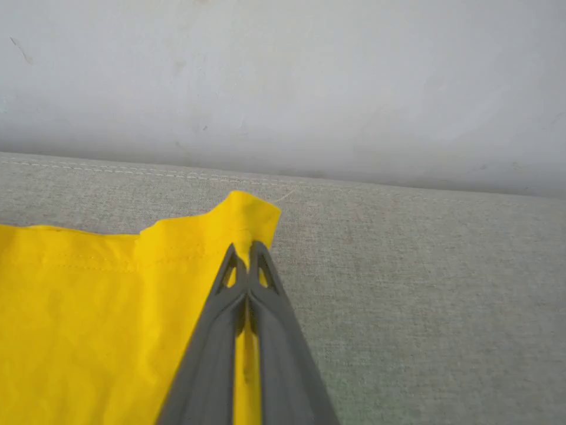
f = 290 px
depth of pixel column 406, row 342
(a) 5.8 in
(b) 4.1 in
a
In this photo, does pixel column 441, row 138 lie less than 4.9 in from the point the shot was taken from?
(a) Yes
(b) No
b
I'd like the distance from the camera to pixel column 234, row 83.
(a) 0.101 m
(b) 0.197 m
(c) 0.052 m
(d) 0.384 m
b
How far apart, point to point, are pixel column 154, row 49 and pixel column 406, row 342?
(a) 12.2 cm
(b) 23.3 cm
b
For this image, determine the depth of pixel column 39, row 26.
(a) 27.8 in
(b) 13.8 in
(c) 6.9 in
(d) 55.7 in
c
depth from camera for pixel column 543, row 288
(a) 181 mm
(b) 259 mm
a
